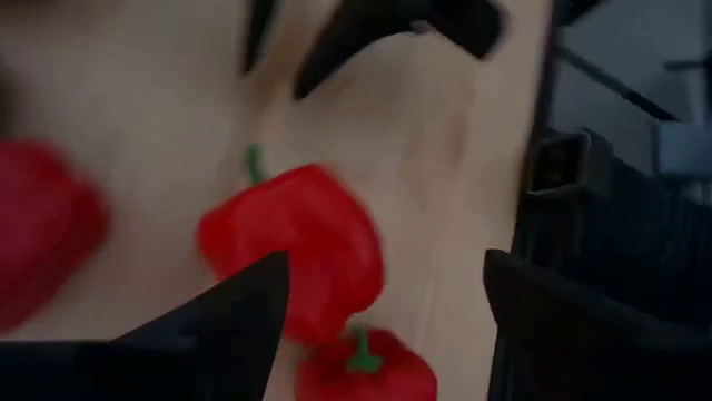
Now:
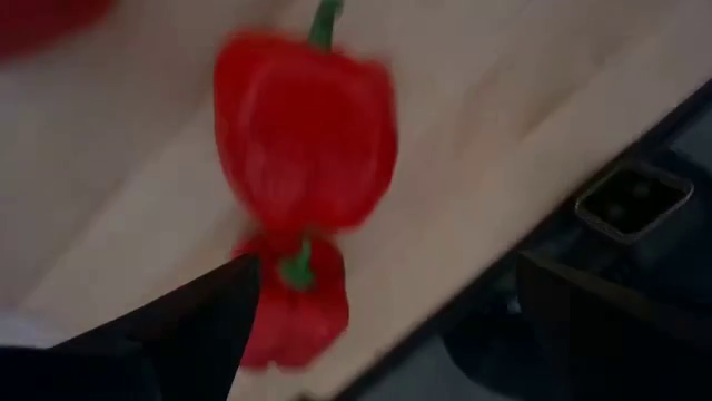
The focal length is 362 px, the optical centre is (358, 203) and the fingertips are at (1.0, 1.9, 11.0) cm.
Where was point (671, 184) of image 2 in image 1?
[573, 136]
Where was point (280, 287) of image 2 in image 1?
[360, 380]
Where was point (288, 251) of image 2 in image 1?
[348, 353]
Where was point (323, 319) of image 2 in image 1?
[414, 377]
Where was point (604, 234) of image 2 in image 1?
[561, 194]
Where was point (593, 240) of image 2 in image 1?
[558, 204]
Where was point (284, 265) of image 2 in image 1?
[352, 363]
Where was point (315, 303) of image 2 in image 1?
[397, 370]
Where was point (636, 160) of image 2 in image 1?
[542, 140]
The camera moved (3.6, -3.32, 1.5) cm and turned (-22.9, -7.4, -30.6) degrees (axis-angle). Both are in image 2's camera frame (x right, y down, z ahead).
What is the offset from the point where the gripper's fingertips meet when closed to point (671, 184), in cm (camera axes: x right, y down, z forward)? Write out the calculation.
In image 1: (573, 136)
Lens distortion: small
With the camera's turn undone = (573, 136) rotated by (22.9, 7.4, 30.6) degrees = (714, 127)
Shift in y = 127 − 184 = -57 px
Pixels from centre = 127 − 203 = -76 px
Depth = (focal length × move down − pixels from centre × move ahead) / shift = (362 × (-3.32) − (-76) × 1.5) / (-57) = (-1201.84 − (-114)) / (-57) = -1087.84 / (-57) = 19.1 cm
Right of the camera ≈ 16.8 cm
Down from the camera ≈ -1.0 cm
From the fingertips = (right, down, depth) − fingertips = (16.8, -1.0, 19.1) − (1.0, 1.9, 11.0) = (15.8, -2.9, 8.1) cm
Would closing now pinch that exact spot? no
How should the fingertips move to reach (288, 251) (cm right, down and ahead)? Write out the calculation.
In image 1: (348, 353)
Lens distortion: small
With the camera's turn undone = (348, 353) rotated by (22.9, 7.4, 30.6) degrees = (359, 195)
Shift in x = 359 − 288 = 71 px
Pixels from centre = 359 − 358 = 1 px
Depth = (focal length × move right − pixels from centre × move ahead) / shift = (362 × 3.6 − 1 × 1.5) / 71 = (1303.2 − 1.5) / 71 = 1301.7 / 71 = 18.3 cm
Right of the camera = (x − centre x) × depth / focal length = (288 − 358) × 18.3 / 362 = -3.5 cm
Down from the camera = (y − centre y) × depth / focal length = (251 − 203) × 18.3 / 362 = 2.4 cm
From the fingertips = (right, down, depth) − fingertips = (-3.5, 2.4, 18.3) − (1.0, 1.9, 11.0) = (-4.5, 0.5, 7.3) cm
Would closing now pinch that exact spot? no
